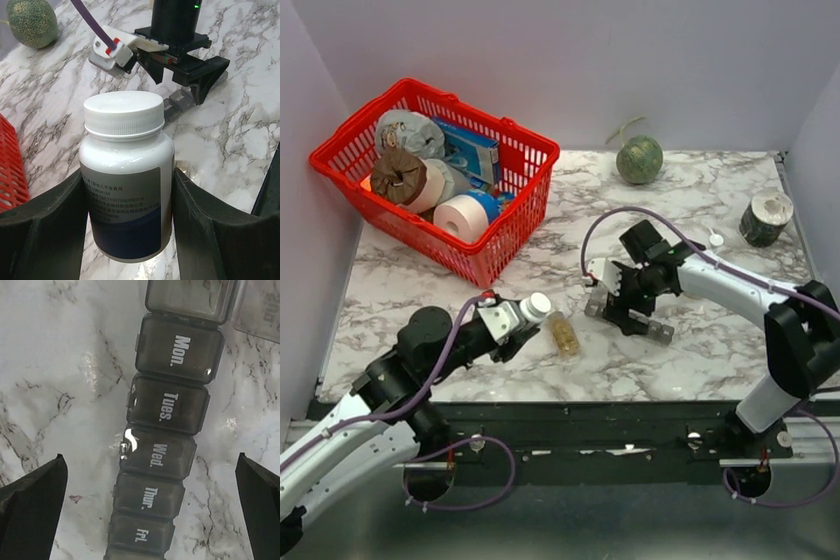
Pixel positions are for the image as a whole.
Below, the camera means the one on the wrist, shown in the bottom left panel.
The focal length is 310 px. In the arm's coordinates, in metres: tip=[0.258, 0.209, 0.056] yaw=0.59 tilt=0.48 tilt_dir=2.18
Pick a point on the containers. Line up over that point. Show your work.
Containers: pixel (163, 447)
Going straight down, the gripper lands at: (152, 447)
Error right in the image ≈ 0.006 m
Error up in the image ≈ 0.001 m
Image right, in the arm's axes = (cos(yaw), sin(yaw)) = (cos(0.59), sin(0.59)) = (0.831, 0.556)
Image up, in the arm's axes = (-sin(yaw), cos(yaw)) = (-0.556, 0.831)
Move = error right × image right + error up × image up = 0.006 × (0.831, 0.556) + 0.001 × (-0.556, 0.831) = (0.004, 0.004) m
Goal = tip + move = (0.258, 0.209) + (0.004, 0.004) = (0.262, 0.213) m
Distance to move = √(0.004² + 0.004²) = 0.006 m
Lined up to begin with (within 0.02 m)? 0.006 < 0.02, so yes
